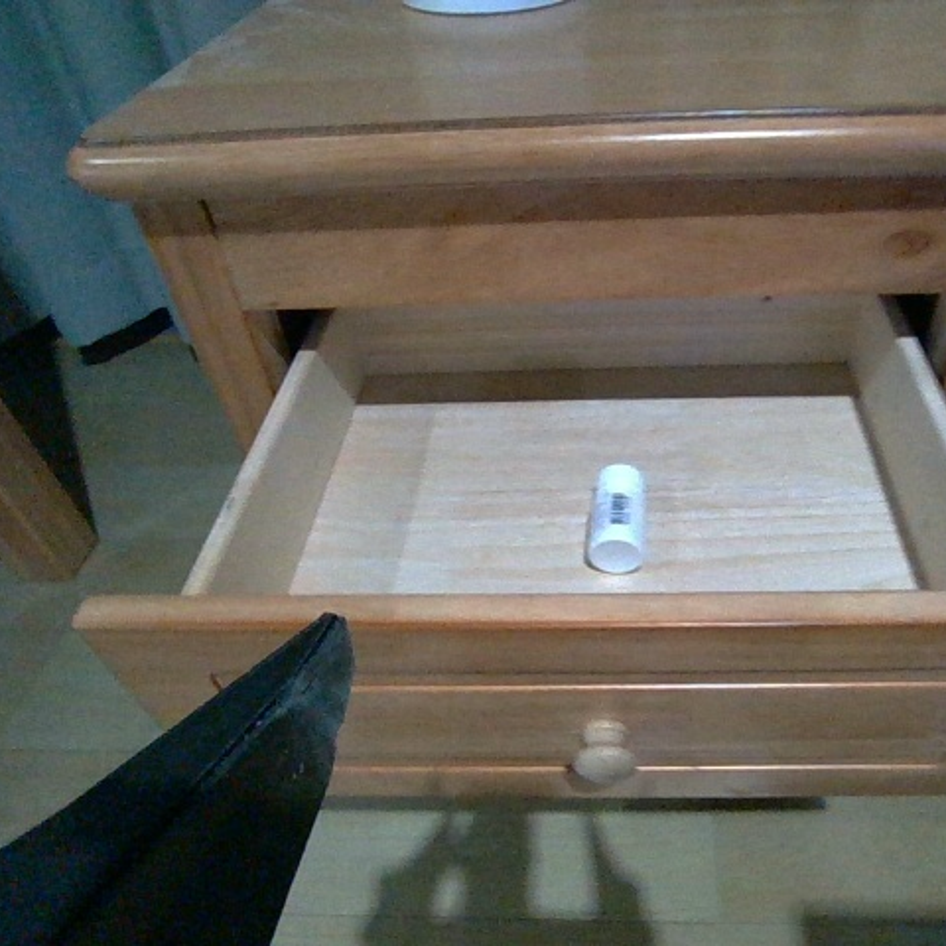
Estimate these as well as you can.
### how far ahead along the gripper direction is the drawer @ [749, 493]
The axial distance from the jaws to the drawer @ [749, 493] is 30.3 centimetres.

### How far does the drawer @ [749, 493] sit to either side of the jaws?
The lateral move that lines the hand up with the drawer @ [749, 493] is 8.1 centimetres right.

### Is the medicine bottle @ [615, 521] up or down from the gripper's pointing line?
In the gripper's own frame, pointing straight at the medicine bottle @ [615, 521] requires the gripper to move down.

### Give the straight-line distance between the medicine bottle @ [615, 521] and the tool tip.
Distance from the fingertips to the medicine bottle @ [615, 521]: 29.4 centimetres.

